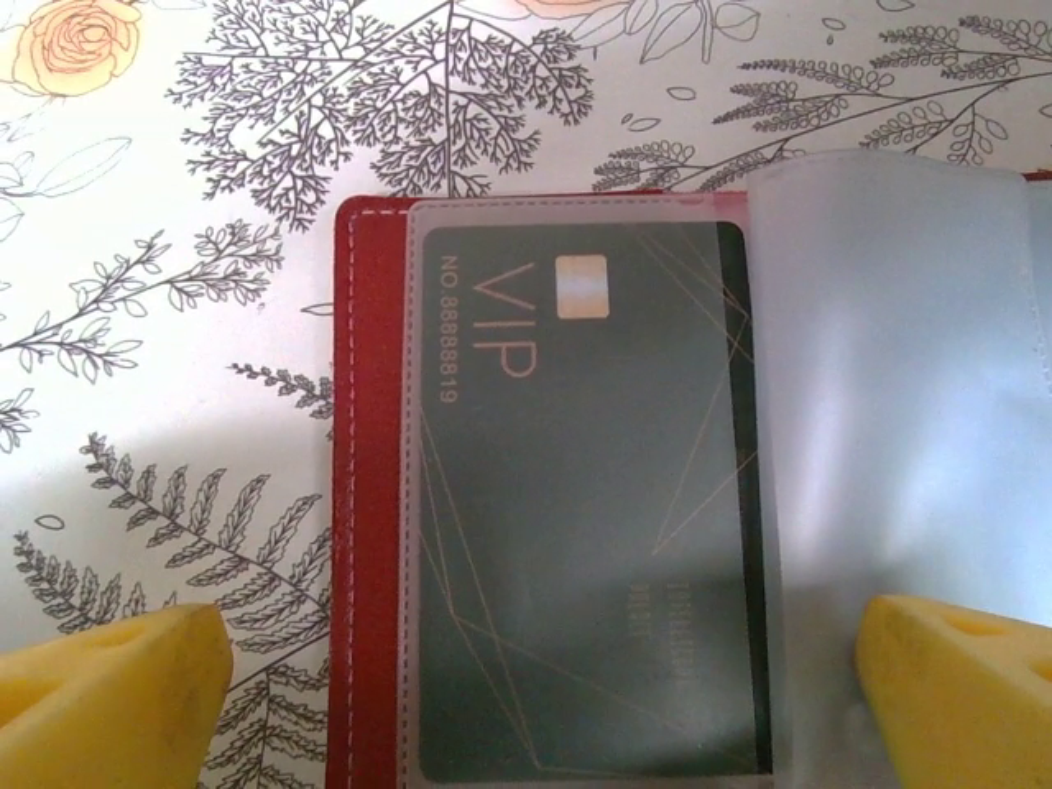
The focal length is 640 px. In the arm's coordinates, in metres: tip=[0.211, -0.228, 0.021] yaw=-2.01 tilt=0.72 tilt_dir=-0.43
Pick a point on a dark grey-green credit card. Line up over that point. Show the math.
Dark grey-green credit card: pixel (584, 544)
Spot straight below the gripper: (543, 629)
Gap right in the picture ≈ 0.006 m
Gap up in the picture ≈ 0.013 m
Picture right, in the arm's axes = (cos(yaw), sin(yaw)) = (cos(-2.01), sin(-2.01)) = (-0.425, -0.905)
Picture up, in the arm's axes = (-sin(yaw), cos(yaw)) = (0.905, -0.425)
Move = gap right · picture right + gap up · picture up = 0.006 · (-0.425, -0.905) + 0.013 · (0.905, -0.425) = (0.009, -0.011) m
New position = tip + move = (0.211, -0.228) + (0.009, -0.011) = (0.220, -0.239) m
Distance to move = √(0.009² + (-0.011)²) = 0.014 m
Lined up already (within 0.02 m)? 0.014 < 0.02, so yes
